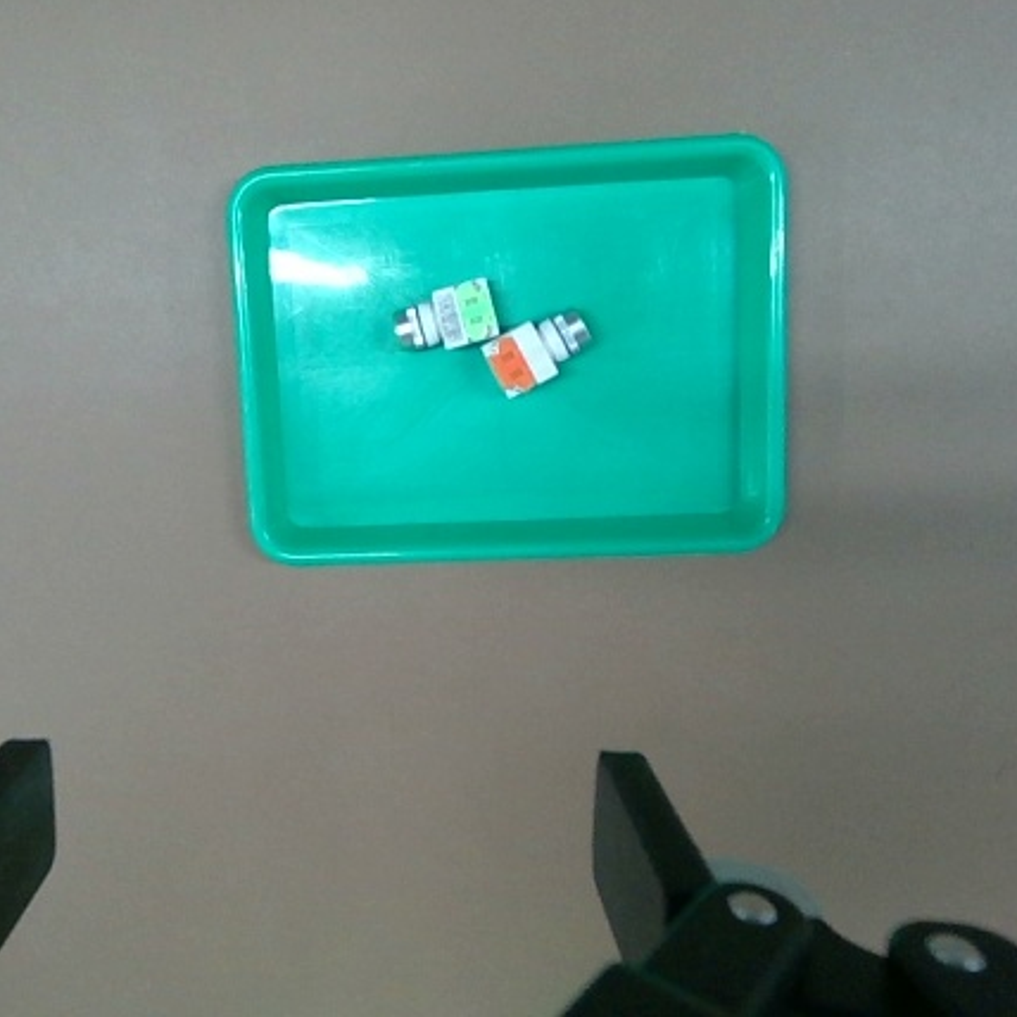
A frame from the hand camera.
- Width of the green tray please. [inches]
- 13.3 inches
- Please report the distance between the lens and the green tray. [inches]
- 24.0 inches
